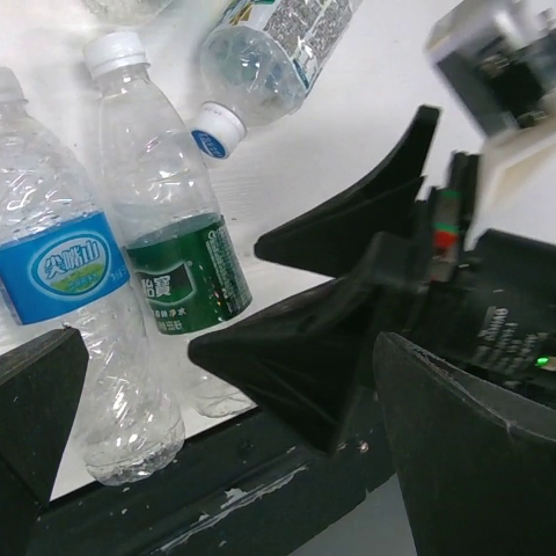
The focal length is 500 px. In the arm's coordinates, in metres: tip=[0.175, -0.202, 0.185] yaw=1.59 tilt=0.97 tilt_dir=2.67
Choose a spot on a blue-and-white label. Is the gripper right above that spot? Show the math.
Blue-and-white label: at (60, 266)
Going straight down, the gripper lands at: (96, 301)
Error right in the picture ~ -0.017 m
Error up in the picture ~ 0.017 m
Picture right, in the arm's axes = (cos(yaw), sin(yaw)) = (cos(1.59), sin(1.59)) = (-0.019, 1.000)
Picture up, in the arm's axes = (-sin(yaw), cos(yaw)) = (-1.000, -0.019)
Move = error right * picture right + error up * picture up = -0.017 * (-0.019, 1.000) + 0.017 * (-1.000, -0.019) = (-0.017, -0.017) m
Goal = tip + move = (0.175, -0.202) + (-0.017, -0.017) = (0.158, -0.219) m
Distance to move = sqrt((-0.017)**2 + (-0.017)**2) = 0.024 m
Lined up (within 0.02 m)? 0.024 >= 0.02, so no
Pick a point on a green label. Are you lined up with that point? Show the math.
Green label: at (183, 257)
Going straight down, the gripper lands at: (96, 301)
Error right in the picture ~ 0.049 m
Error up in the picture ~ 0.021 m
Picture right, in the arm's axes = (cos(yaw), sin(yaw)) = (cos(1.59), sin(1.59)) = (-0.019, 1.000)
Picture up, in the arm's axes = (-sin(yaw), cos(yaw)) = (-1.000, -0.019)
Move = error right * picture right + error up * picture up = 0.049 * (-0.019, 1.000) + 0.021 * (-1.000, -0.019) = (-0.022, 0.049) m
Goal = tip + move = (0.175, -0.202) + (-0.022, 0.049) = (0.153, -0.153) m
Distance to move = sqrt((-0.022)**2 + 0.049**2) = 0.054 m
Lined up (within 0.02 m)? 0.054 >= 0.02, so no
